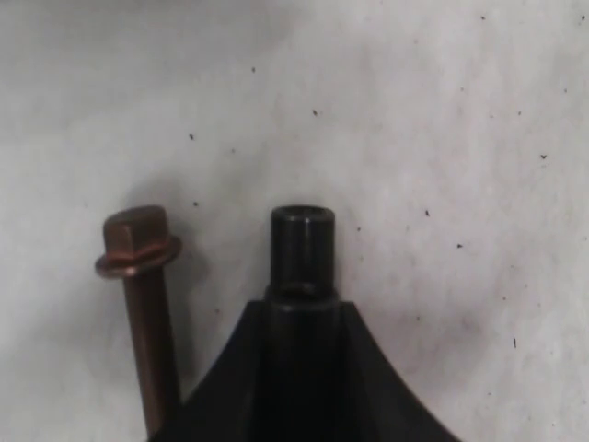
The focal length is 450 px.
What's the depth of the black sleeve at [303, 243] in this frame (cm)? About 9.7 cm
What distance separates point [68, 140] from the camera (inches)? About 4.1 in
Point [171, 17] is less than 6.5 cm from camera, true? No
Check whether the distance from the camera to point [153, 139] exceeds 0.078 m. Yes
